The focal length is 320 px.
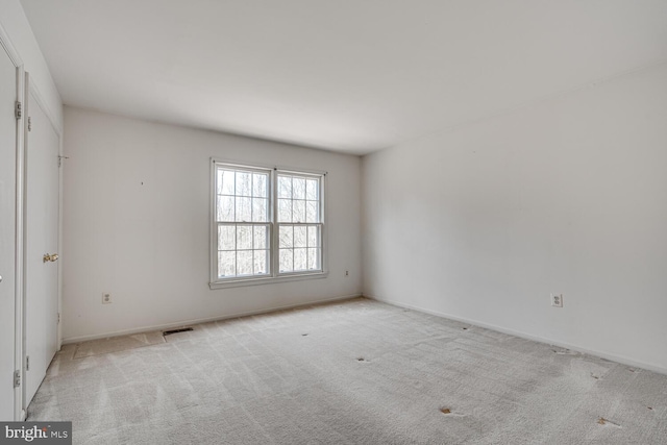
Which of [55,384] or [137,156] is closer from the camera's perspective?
[55,384]

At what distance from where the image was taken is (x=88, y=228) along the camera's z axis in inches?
133

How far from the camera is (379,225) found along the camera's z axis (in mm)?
5152

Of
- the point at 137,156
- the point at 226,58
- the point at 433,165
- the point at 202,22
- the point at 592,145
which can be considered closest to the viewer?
the point at 202,22

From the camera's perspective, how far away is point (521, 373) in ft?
8.29

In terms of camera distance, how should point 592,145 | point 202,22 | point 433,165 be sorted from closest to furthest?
point 202,22, point 592,145, point 433,165

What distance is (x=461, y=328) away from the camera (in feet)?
12.0

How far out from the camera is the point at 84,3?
1853 millimetres

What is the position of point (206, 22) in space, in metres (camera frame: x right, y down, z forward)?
(-0.79, -1.25, 2.02)

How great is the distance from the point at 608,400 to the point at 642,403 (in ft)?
0.63

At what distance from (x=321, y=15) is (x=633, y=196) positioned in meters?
2.87

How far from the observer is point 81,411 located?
6.65 feet

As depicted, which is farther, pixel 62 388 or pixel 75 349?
pixel 75 349

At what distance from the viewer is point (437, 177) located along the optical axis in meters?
4.27

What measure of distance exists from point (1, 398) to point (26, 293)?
0.65 meters

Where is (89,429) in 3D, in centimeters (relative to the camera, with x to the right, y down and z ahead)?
(-139, 118, 183)

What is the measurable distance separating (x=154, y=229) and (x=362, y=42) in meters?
3.04

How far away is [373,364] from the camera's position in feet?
8.94

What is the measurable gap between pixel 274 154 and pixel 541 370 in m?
3.89

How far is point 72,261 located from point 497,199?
180 inches

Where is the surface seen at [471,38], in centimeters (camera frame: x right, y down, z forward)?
(93, -125, 218)

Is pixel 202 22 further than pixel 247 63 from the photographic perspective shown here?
No

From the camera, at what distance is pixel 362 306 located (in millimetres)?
4734
